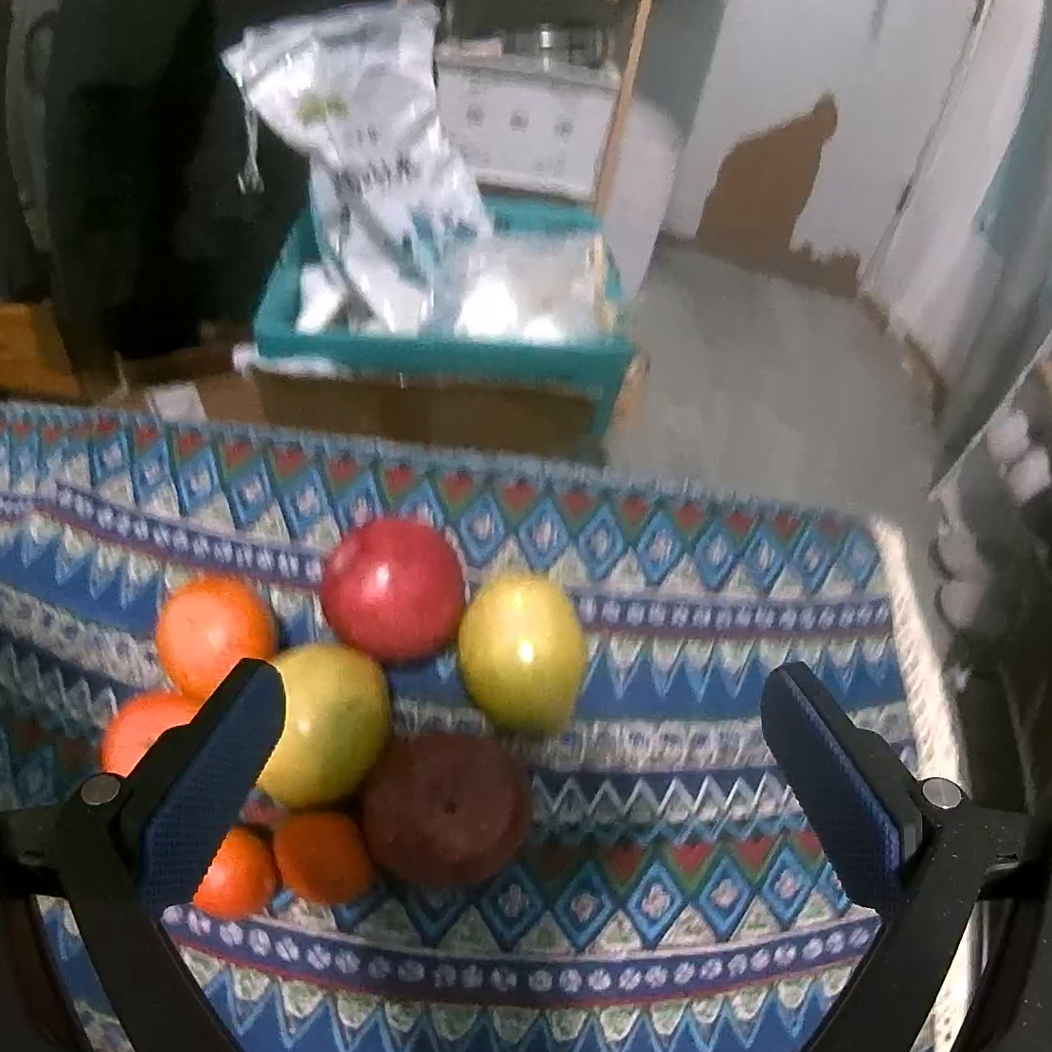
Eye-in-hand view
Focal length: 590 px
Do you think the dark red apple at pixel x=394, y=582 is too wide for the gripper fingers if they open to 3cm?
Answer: Yes
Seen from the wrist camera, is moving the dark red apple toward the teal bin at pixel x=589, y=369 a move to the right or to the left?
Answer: Right
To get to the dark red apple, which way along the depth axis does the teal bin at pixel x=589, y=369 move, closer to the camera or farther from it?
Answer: Closer
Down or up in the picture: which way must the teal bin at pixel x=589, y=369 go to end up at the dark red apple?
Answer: Down
